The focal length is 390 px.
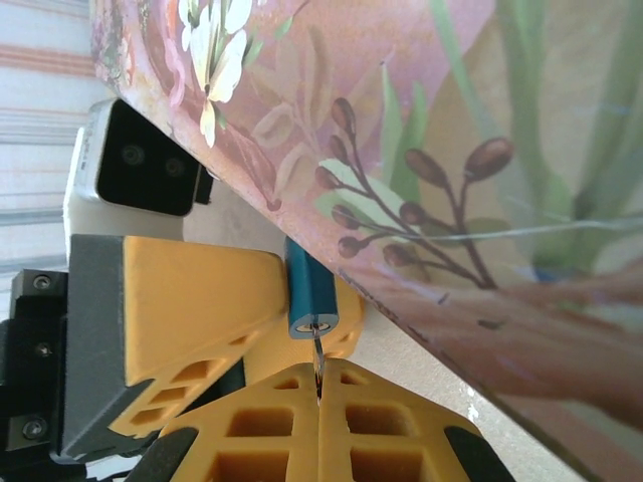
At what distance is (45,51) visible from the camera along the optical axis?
57.2cm

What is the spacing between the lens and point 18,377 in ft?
0.383

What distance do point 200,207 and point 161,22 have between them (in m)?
0.238

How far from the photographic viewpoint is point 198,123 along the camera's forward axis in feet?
0.278

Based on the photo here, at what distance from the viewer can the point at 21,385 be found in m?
0.116

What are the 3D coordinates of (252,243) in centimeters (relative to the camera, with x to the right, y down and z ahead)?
(-4.6, 0.2, 25.3)

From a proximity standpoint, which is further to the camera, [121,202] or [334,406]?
[121,202]

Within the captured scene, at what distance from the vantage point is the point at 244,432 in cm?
7.3

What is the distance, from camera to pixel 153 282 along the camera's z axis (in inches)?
3.40

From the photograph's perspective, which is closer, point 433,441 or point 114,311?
point 433,441

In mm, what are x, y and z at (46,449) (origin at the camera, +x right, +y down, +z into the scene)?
(-82, 62, 115)

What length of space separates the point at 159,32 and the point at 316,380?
3.48 inches

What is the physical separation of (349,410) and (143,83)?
0.320ft

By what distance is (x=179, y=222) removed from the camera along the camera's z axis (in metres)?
0.154

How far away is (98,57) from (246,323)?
113mm

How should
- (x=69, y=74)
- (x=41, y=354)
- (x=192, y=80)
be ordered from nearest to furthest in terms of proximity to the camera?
1. (x=192, y=80)
2. (x=41, y=354)
3. (x=69, y=74)

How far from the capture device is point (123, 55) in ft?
0.380
